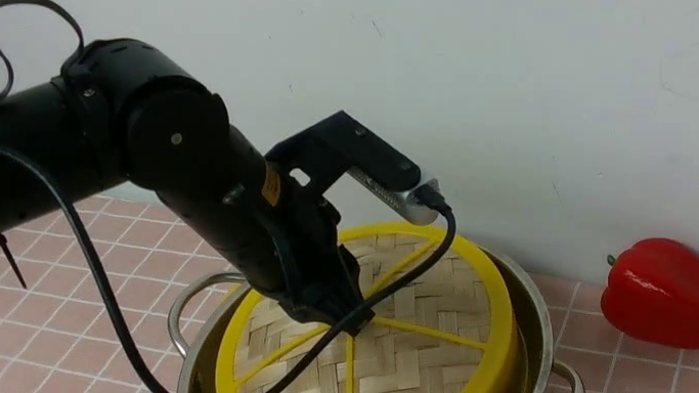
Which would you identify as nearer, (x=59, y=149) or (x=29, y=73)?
(x=59, y=149)

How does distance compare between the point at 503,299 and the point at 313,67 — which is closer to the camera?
the point at 503,299

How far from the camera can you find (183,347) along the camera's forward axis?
72.6 centimetres

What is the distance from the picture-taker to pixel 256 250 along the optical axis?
0.526 metres

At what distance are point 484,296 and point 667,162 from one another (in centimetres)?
16.5

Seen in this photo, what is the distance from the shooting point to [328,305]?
0.574 m

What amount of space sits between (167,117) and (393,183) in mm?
163

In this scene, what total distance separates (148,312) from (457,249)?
0.337m

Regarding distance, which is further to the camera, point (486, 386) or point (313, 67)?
point (313, 67)

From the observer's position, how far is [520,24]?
64.1 cm

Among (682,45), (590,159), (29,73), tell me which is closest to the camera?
(682,45)

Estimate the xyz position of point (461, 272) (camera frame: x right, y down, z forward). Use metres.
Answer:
(0.081, 0.055, 0.667)

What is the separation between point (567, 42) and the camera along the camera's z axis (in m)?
0.632

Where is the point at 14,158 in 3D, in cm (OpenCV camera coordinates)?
(-14.9, -1.7, 43.2)

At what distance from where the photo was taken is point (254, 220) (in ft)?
1.673

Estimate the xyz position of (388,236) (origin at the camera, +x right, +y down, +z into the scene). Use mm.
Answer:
(30, 31, 714)

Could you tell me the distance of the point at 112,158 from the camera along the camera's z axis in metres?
0.455

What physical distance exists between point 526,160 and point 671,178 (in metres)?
0.113

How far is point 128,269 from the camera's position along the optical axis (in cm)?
93.8

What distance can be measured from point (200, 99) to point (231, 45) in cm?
34.0

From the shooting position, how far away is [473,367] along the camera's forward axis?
0.608 metres

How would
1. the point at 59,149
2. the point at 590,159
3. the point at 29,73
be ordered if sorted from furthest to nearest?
the point at 29,73, the point at 590,159, the point at 59,149

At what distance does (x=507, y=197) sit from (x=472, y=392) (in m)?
0.211
